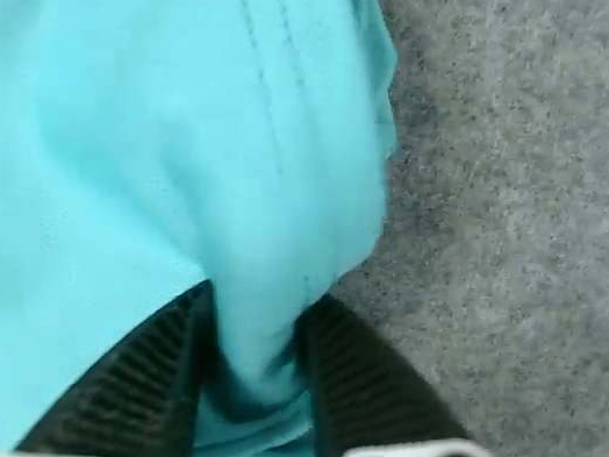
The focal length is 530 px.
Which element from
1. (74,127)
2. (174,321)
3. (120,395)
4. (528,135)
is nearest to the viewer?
(120,395)

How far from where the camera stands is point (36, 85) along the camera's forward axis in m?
0.136

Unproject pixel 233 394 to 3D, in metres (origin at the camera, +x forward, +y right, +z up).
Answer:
(0.129, -0.018, -0.041)

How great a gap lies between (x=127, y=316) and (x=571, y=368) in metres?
0.144

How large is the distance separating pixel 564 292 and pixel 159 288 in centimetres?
13.0

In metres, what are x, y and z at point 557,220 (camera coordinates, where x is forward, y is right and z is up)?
(0.176, 0.081, 0.003)

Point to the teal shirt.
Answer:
(143, 154)

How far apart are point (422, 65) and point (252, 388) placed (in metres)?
0.109

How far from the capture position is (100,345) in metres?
0.141

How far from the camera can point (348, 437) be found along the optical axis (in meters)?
0.086

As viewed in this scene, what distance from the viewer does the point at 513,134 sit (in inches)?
6.78

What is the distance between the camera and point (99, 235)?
0.139 m

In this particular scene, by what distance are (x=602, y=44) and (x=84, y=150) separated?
0.161 m

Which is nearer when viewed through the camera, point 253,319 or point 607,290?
point 253,319

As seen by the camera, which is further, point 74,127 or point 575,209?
point 575,209

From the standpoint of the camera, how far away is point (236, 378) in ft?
0.418

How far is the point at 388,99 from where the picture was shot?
152 millimetres

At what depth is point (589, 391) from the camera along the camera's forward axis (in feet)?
0.600
